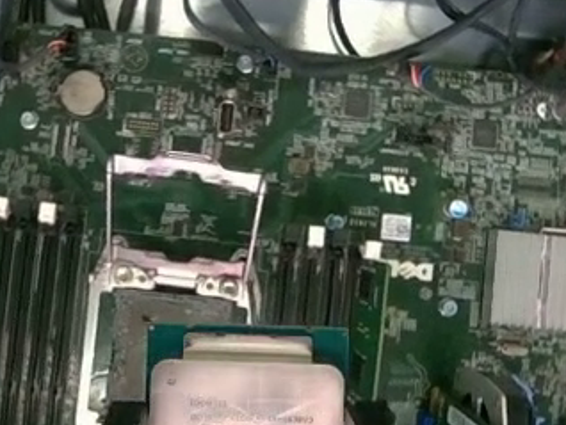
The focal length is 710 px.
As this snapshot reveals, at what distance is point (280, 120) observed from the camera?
0.317 metres

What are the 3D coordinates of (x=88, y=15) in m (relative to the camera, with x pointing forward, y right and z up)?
(0.317, -0.091, 0.092)

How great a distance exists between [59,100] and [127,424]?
0.197 metres

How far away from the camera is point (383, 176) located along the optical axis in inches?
12.66

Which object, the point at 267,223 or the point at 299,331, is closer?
the point at 299,331

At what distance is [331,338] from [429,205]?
6.45 inches

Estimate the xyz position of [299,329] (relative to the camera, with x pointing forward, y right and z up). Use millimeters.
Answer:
(173, 4, -28)

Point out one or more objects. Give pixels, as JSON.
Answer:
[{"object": "cpu cover", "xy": [185, 168]}]

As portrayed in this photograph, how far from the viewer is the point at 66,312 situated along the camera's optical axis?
30.8 cm

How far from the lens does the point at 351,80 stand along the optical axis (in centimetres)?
32.0

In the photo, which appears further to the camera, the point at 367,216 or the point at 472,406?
the point at 367,216

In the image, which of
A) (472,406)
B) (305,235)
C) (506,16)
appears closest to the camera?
(472,406)

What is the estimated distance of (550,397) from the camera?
330mm

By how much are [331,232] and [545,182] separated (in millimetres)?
100

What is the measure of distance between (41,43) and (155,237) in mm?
102

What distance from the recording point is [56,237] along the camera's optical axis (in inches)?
12.04

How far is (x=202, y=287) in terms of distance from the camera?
1.019ft

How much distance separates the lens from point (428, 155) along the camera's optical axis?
323 millimetres
